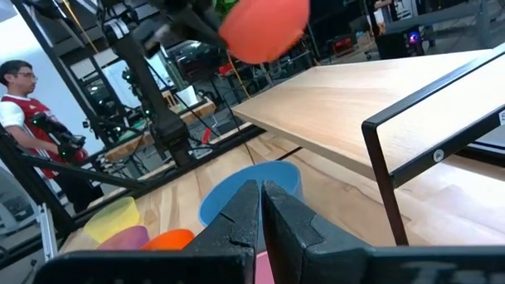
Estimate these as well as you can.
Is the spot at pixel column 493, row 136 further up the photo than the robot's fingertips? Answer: Yes
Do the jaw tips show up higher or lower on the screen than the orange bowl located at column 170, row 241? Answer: Higher
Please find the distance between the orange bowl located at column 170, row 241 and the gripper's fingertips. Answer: About 348 mm
